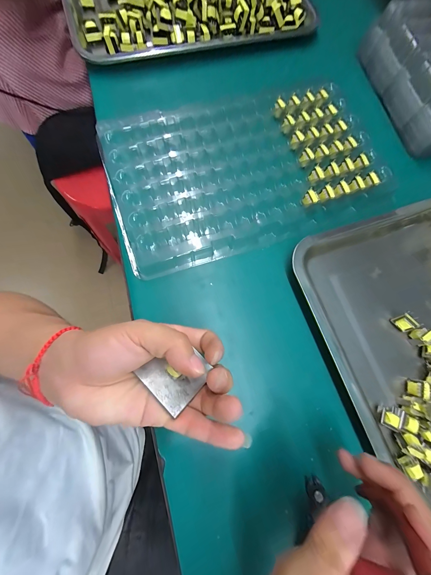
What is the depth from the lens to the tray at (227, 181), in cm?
28.4
